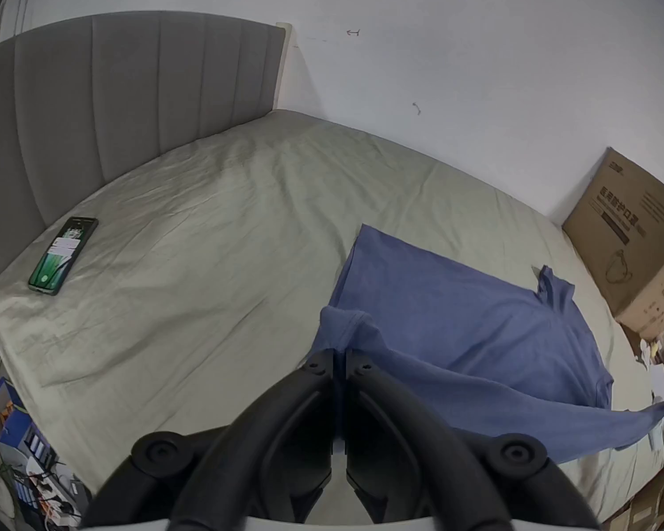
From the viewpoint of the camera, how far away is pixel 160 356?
0.703 ft

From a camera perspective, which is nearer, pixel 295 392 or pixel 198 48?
pixel 295 392

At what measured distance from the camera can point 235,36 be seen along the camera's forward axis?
477 mm

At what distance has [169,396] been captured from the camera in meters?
0.191

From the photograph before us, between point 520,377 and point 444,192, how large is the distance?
55.5 centimetres

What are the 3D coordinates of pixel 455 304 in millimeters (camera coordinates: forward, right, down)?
(365, 194, 65)

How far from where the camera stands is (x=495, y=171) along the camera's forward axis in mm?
890

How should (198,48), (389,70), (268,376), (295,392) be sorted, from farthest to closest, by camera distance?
1. (389,70)
2. (198,48)
3. (268,376)
4. (295,392)

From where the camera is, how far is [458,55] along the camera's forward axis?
2.076 feet

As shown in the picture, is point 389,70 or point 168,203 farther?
point 389,70

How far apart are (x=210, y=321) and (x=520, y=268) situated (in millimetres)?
637

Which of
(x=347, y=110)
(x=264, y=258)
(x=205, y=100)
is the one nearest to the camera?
(x=264, y=258)

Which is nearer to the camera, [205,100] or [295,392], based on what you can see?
[295,392]

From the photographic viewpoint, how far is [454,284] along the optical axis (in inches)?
15.59

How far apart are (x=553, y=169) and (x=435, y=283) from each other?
101.7 cm

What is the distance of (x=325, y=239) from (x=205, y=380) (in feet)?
0.878

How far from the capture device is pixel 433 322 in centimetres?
33.3

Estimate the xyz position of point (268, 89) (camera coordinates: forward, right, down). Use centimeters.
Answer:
(79.5, -25.6, -67.3)

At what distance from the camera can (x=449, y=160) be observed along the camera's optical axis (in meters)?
0.928

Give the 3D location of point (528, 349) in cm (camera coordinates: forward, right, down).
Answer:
(32.5, 32.9, 15.2)

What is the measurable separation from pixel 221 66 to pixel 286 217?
20.86 inches

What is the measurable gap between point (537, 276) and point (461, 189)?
1.246ft

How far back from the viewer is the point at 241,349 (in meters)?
0.249
